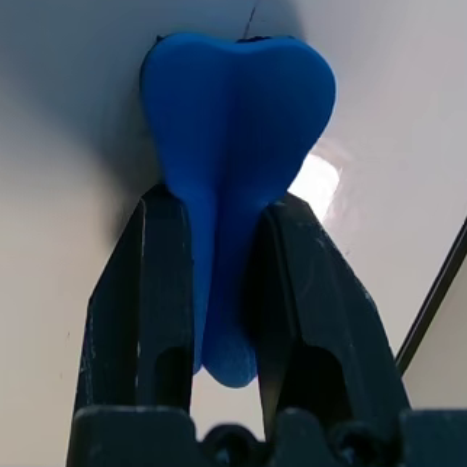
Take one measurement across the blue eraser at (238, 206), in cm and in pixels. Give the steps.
Real size ~ 6.8 cm
Edges: (238, 41), (238, 386)
Apparent size = 386 - 41 = 345 px
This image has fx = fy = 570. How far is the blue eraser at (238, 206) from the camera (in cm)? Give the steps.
Depth = focal length * real size / apparent size = 570 * 6.8 / 345 = 11.2 cm
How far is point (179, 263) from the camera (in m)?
0.09
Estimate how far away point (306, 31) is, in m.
0.12
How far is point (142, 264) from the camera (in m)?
0.09
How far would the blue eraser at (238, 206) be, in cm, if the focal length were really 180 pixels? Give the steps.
Depth = focal length * real size / apparent size = 180 * 6.8 / 345 = 3.5 cm
